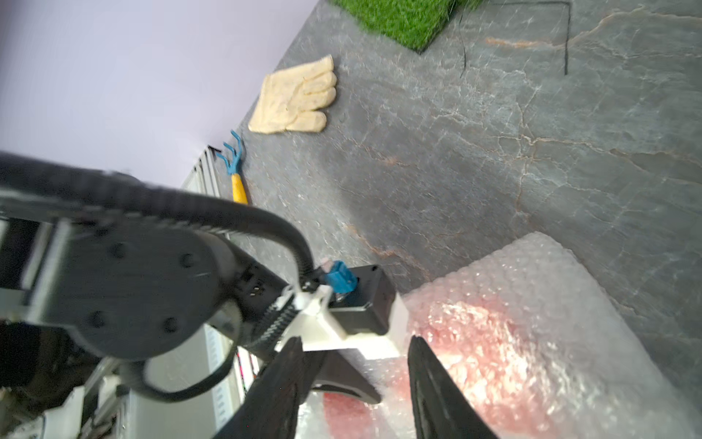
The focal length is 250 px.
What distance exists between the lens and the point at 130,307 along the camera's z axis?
4.15 inches

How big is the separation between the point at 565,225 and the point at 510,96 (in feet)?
0.437

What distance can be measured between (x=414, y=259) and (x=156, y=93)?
0.656 meters

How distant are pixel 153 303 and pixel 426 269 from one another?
0.760 ft

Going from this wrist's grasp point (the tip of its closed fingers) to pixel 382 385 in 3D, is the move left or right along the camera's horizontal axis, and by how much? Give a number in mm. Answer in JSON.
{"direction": "right", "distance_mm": 25}

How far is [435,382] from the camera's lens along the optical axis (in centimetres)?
7.0

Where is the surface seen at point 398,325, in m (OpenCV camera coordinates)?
(0.028, 0.064, 0.151)

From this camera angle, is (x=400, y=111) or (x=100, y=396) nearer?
(x=400, y=111)

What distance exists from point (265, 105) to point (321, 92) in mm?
179

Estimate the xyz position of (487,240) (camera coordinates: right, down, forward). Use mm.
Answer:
(131, 24, 239)

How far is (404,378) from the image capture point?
0.661 ft

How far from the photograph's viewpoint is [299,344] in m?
0.094

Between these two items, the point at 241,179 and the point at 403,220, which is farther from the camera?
the point at 241,179

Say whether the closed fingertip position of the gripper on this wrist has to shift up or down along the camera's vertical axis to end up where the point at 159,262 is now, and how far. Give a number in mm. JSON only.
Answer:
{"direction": "up", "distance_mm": 30}

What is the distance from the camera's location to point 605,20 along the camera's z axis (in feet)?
0.731

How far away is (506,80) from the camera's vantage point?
26.2 cm

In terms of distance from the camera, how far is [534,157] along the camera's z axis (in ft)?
0.760

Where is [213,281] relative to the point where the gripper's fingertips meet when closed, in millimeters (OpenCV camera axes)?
(-68, -20, 23)

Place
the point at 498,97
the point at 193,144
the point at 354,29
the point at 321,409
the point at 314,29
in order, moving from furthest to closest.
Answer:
the point at 193,144 > the point at 314,29 > the point at 354,29 > the point at 498,97 > the point at 321,409

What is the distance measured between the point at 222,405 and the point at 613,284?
1.746ft

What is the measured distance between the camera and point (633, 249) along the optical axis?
18.2 cm

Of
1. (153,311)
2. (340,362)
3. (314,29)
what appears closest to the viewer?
(153,311)

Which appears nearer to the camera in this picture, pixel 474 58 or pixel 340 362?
pixel 340 362

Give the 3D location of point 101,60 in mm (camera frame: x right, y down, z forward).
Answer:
(-497, -281, 484)

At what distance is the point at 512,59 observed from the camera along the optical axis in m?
0.263

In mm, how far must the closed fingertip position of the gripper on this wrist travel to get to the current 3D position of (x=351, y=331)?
56

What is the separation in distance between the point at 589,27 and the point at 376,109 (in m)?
0.227
